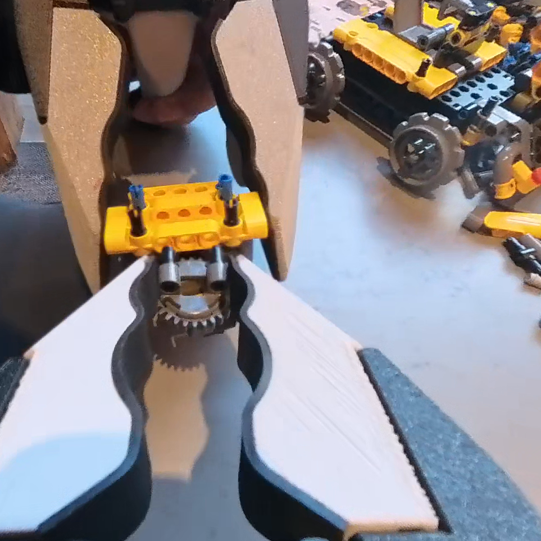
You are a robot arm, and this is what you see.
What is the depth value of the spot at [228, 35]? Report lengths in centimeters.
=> 17.0cm
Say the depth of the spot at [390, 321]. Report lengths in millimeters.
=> 218mm
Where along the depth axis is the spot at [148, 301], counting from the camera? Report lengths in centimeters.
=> 11.8cm
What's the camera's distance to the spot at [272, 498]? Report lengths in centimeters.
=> 6.8cm
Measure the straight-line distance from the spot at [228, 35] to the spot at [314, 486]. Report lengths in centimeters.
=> 15.7cm
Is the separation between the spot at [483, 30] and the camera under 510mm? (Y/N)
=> Y
